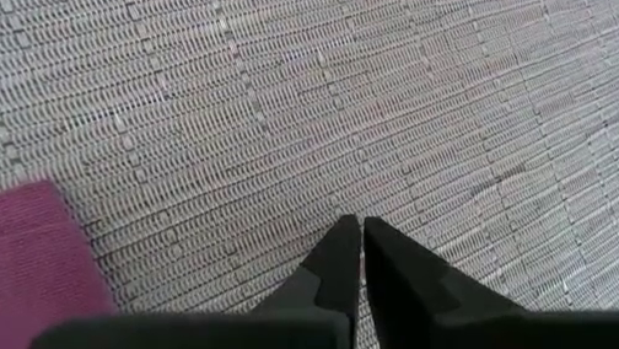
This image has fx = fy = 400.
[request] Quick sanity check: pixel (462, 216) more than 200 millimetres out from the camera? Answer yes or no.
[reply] no
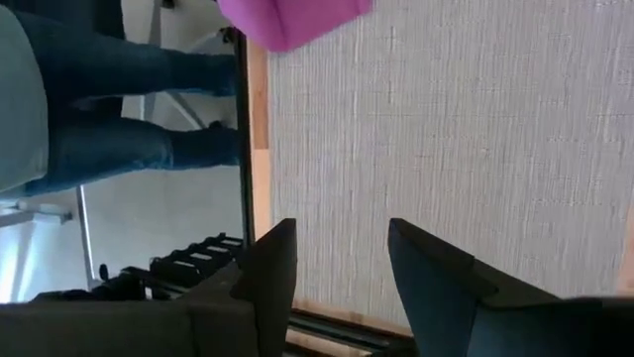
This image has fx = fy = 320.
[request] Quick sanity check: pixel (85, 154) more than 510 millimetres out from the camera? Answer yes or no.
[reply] yes
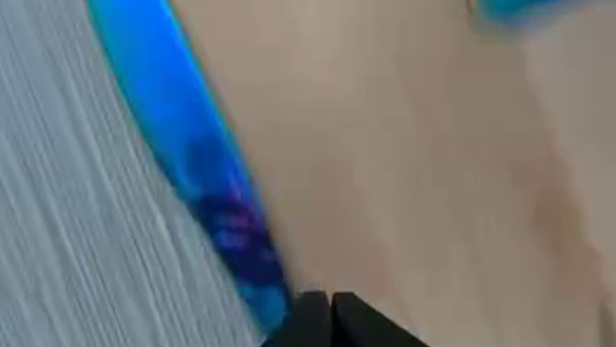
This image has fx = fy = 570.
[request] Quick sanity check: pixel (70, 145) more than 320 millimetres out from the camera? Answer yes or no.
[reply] no
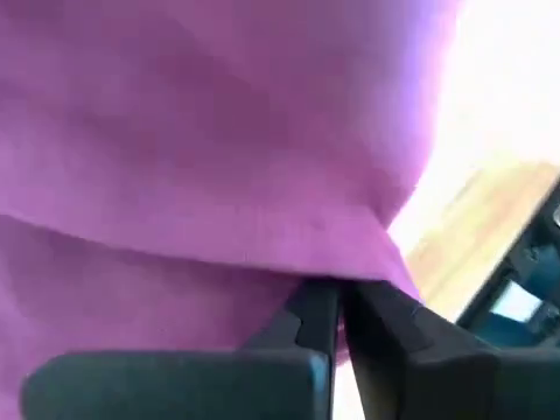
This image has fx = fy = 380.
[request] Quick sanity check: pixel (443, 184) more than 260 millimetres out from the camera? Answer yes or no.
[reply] no
